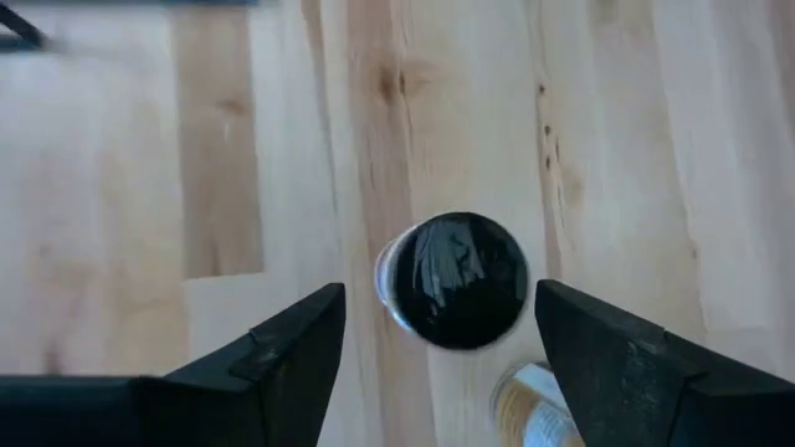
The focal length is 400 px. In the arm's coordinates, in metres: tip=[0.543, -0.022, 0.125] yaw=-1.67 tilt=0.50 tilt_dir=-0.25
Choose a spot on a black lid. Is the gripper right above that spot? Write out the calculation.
Black lid: at (462, 273)
Spot straight below the gripper: (430, 295)
Offset right in the image ≈ 0.010 m
Offset up in the image ≈ 0.007 m
Image right, in the arm's axes = (cos(yaw), sin(yaw)) = (cos(-1.67), sin(-1.67)) = (-0.099, -0.995)
Image up, in the arm's axes = (-sin(yaw), cos(yaw)) = (0.995, -0.099)
Move = offset right · image right + offset up · image up = 0.010 · (-0.099, -0.995) + 0.007 · (0.995, -0.099) = (0.006, -0.011) m
New position = tip + move = (0.543, -0.022) + (0.006, -0.011) = (0.549, -0.033) m
Length of the move = √(0.006² + (-0.011)²) = 0.013 m
Lined up (within 0.02 m)? 0.013 < 0.02, so yes
